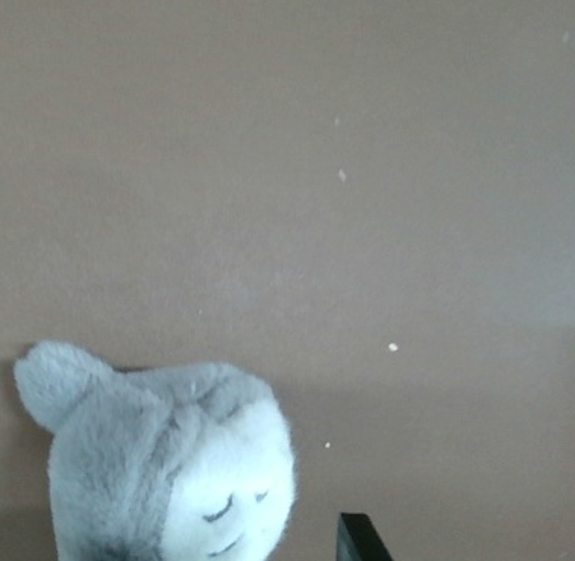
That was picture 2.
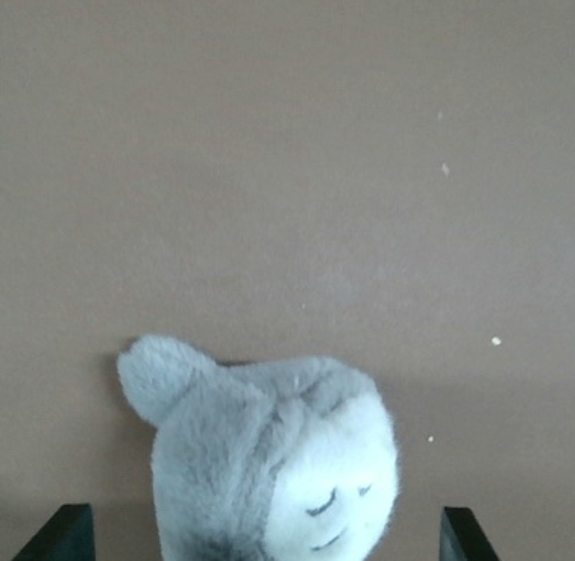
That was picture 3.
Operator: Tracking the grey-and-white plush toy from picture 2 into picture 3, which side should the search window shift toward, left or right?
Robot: right
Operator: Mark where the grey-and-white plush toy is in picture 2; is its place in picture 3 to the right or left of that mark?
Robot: right
